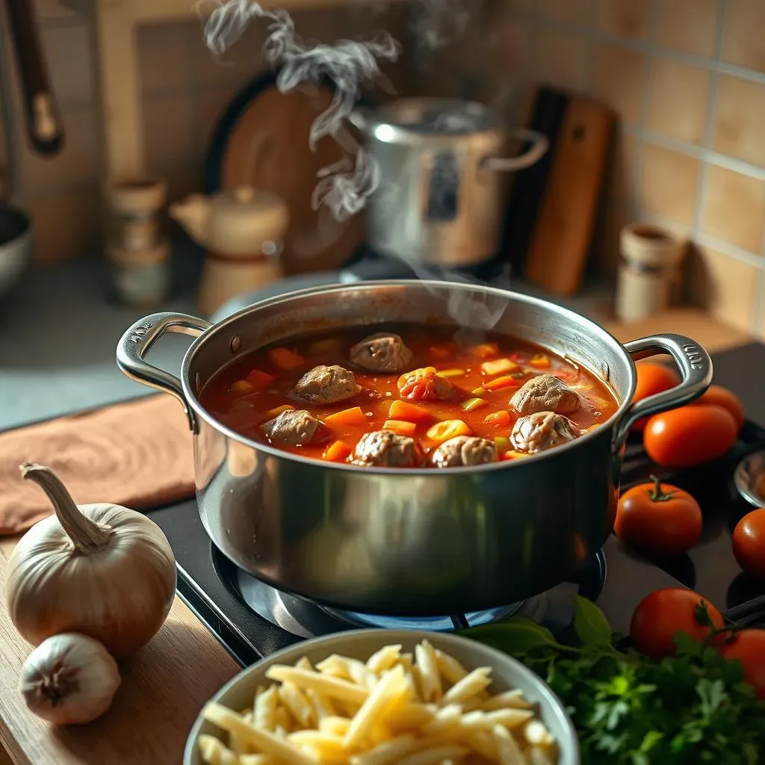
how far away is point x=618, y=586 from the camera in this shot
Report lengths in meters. 1.136
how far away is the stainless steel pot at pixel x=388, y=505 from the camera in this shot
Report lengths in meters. 0.985
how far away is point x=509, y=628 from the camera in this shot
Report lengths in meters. 1.030
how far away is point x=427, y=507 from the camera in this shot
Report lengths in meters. 0.984
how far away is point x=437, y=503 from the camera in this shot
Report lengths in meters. 0.983
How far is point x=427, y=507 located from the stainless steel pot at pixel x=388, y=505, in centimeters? 2.3
